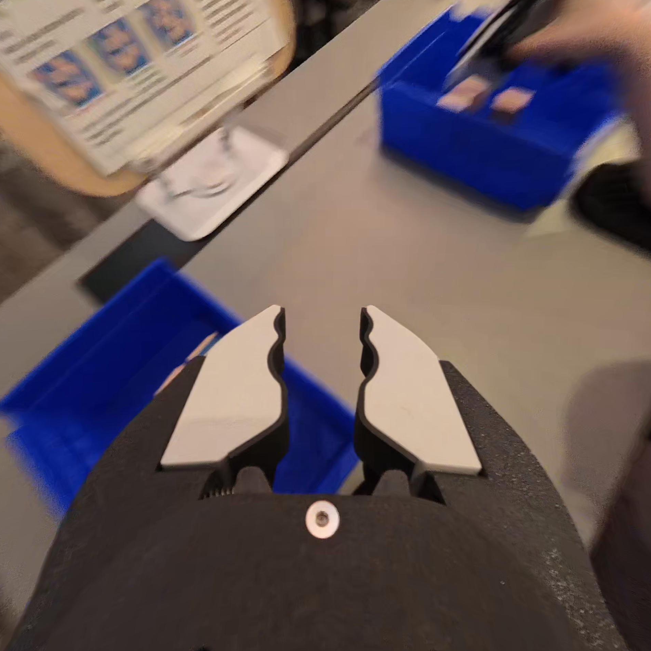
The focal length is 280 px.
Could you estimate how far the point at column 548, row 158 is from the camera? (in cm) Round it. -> Around 33 cm.
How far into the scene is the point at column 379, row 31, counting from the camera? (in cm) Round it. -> It's roughly 60 cm from the lens.
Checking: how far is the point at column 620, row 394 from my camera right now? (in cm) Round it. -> Depth: 31 cm.
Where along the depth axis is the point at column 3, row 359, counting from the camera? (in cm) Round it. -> Its depth is about 39 cm.
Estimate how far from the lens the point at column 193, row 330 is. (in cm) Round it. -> Maybe 38 cm.
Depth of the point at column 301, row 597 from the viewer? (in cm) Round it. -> 4 cm.
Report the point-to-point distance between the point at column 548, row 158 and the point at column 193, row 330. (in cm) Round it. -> Around 49 cm, point to point.
